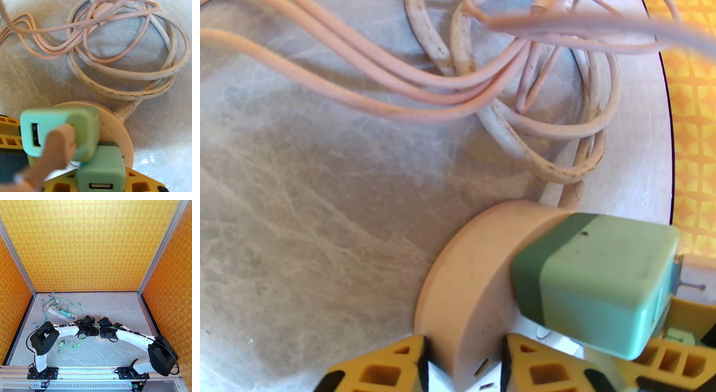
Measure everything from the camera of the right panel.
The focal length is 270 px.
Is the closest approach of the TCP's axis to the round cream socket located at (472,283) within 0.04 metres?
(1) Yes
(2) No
(1)
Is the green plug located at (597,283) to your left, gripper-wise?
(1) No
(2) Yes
(1)
